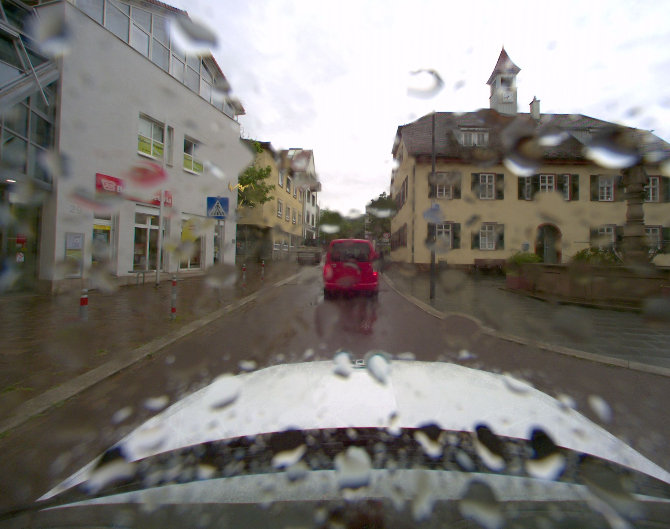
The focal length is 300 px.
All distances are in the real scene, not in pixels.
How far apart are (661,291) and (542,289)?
324 centimetres

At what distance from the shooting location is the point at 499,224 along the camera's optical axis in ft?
56.0

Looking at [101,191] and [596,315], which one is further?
[101,191]

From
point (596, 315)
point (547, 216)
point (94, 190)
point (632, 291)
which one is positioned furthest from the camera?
point (547, 216)

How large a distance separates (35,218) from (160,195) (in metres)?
3.37

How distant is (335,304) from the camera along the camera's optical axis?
8349 mm

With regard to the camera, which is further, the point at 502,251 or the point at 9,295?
the point at 502,251

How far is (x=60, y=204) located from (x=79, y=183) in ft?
2.81

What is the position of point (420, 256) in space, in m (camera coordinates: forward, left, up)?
(17.67, -5.30, 0.50)

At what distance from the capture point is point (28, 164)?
31.6ft

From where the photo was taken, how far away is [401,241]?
2087cm

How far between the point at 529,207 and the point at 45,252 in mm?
21937

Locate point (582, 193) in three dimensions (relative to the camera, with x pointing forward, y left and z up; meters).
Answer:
(16.55, -15.09, 4.26)

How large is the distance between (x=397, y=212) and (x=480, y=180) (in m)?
6.68

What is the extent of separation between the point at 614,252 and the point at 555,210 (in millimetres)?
9510

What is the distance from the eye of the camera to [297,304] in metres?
7.90

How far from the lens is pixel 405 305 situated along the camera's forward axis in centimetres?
774

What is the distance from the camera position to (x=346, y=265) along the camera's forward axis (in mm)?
8709

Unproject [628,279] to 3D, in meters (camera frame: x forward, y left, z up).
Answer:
(6.96, -7.51, -0.39)

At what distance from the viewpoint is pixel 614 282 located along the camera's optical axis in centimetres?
715

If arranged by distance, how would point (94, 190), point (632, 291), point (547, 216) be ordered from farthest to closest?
point (547, 216), point (94, 190), point (632, 291)

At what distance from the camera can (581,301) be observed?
7522 millimetres

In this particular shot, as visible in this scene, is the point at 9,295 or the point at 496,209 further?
the point at 496,209
